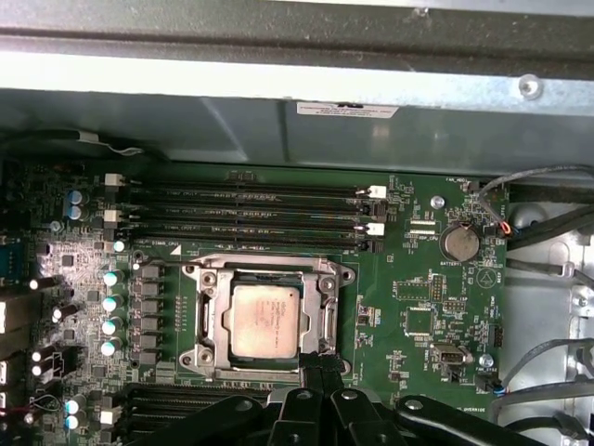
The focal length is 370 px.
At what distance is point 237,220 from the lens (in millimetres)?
218

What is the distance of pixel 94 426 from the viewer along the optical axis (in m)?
0.22

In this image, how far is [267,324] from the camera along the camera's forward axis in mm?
213

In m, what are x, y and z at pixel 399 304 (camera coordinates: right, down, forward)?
(0.062, 0.046, 0.221)

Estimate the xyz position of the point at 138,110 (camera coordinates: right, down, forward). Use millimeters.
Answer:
(-60, -45, 138)

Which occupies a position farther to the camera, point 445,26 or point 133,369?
point 133,369

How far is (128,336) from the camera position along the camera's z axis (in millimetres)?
221

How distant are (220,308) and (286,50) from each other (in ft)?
0.56

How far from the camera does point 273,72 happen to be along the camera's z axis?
71 mm

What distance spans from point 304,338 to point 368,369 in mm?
45

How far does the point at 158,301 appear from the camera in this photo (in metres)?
0.22

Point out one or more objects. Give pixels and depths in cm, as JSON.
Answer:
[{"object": "cpu cover", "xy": [329, 321], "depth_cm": 21.4}, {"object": "green motherboard", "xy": [418, 308], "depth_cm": 22.1}]

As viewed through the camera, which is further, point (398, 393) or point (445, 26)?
point (398, 393)

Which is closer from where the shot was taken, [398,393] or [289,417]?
[289,417]

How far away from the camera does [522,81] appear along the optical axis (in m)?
0.07

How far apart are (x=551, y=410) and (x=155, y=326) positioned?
254 mm

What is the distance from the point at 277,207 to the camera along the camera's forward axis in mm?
218

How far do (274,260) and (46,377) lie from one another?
15.1 centimetres
